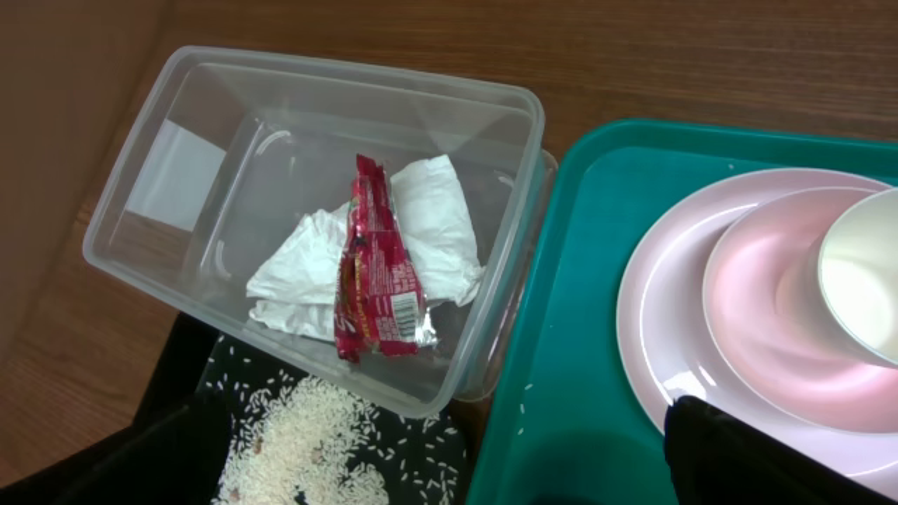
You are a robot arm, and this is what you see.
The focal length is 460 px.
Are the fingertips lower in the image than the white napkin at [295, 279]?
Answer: Yes
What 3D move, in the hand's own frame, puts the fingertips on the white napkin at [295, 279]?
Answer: 4.2 in to the left, 3.3 in down, 8.0 in forward
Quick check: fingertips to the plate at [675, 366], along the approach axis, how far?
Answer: Approximately 5.7 in
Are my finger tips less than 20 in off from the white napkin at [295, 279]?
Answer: Yes
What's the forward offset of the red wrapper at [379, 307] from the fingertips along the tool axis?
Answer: Approximately 7.2 in
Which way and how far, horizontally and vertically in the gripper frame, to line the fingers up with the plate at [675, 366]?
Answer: 5.4 in to the right, 4.3 in down
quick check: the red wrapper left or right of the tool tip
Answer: Left
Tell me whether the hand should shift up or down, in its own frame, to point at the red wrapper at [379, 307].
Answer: Down
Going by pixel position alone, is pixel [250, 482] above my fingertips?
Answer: No
